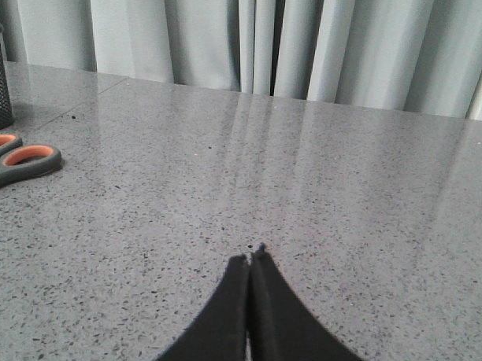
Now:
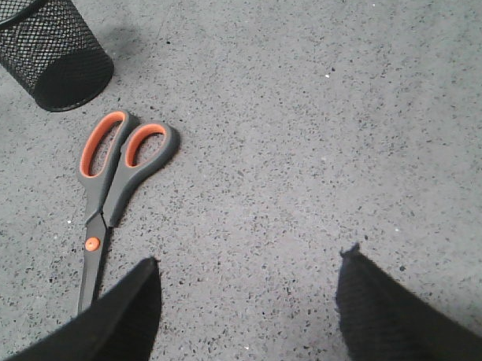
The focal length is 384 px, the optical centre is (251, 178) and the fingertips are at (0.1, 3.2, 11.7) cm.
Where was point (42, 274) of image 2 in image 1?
out of view
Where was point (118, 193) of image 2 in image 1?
out of view
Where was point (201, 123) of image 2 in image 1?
[88, 158]
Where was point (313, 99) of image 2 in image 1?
[191, 158]
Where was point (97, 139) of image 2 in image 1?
out of view
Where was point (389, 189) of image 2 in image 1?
[245, 205]
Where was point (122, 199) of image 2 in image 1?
out of view
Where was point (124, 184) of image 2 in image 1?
out of view
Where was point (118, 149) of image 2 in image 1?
out of view
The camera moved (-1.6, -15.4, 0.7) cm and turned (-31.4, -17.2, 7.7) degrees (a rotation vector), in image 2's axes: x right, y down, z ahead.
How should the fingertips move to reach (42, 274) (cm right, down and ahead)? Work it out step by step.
Match in image 1: out of view, so can't triangulate
Depth by eye ≈ 27.7 cm
Right of the camera ≈ -14.9 cm
Down from the camera ≈ 6.8 cm
From the fingertips = (right, down, depth) − fingertips = (-14.9, 6.8, 27.7) − (0.1, 3.2, 11.7) = (-15.0, 3.6, 16.0) cm
Would closing now pinch that exact spot? no
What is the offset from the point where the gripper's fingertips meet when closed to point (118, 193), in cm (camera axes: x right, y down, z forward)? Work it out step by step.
Match in image 1: out of view, so can't triangulate
Depth by eye ≈ 29.0 cm
Right of the camera = (x − centre x) × depth ÷ focal length = (118 − 251) × 29.0 ÷ 384 = -10.0 cm
Down from the camera = (y − centre y) × depth ÷ focal length = (193 − 178) × 29.0 ÷ 384 = 1.1 cm
From the fingertips = (right, down, depth) − fingertips = (-10.0, 1.1, 29.0) − (0.1, 3.2, 11.7) = (-10.1, -2.1, 17.3) cm
Would closing now pinch that exact spot? no
